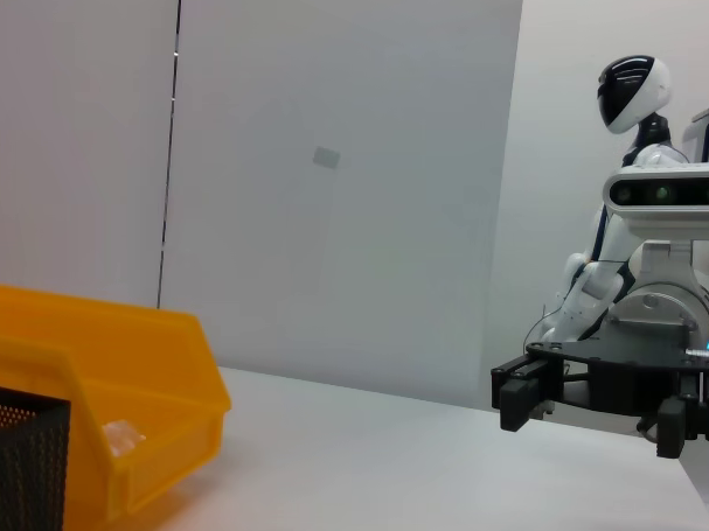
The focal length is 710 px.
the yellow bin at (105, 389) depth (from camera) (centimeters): 52.9
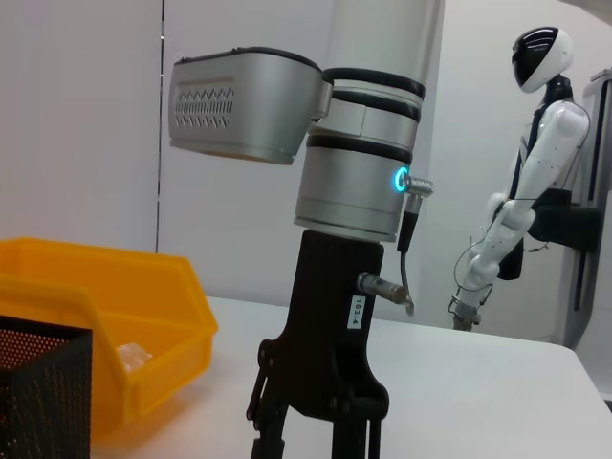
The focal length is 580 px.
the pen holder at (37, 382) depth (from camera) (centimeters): 30.2
